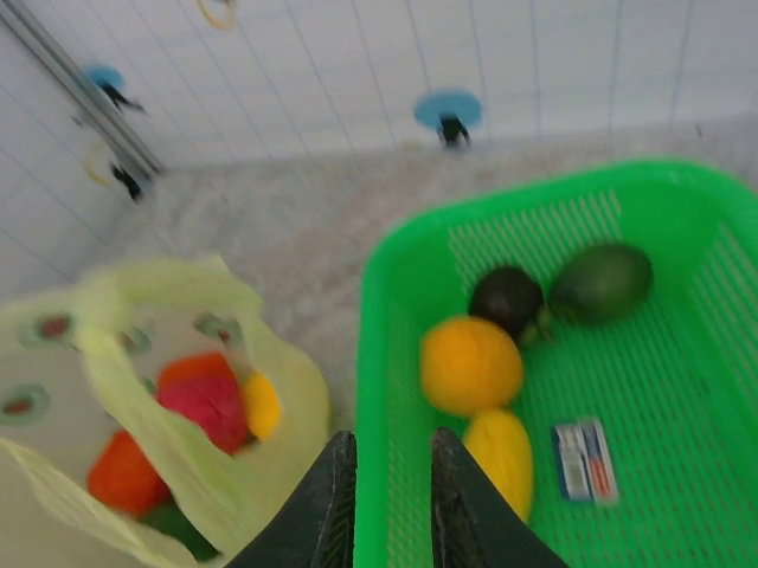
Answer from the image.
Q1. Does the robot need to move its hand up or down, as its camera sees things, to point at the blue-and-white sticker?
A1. down

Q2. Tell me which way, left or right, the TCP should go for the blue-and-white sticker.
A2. right

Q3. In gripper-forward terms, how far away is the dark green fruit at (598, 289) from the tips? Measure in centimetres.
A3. 23.3

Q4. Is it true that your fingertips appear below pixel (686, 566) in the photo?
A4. no

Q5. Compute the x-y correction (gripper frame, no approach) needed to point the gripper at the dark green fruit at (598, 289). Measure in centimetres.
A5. right 15.2, down 7.7

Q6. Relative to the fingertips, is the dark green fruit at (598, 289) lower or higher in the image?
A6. higher

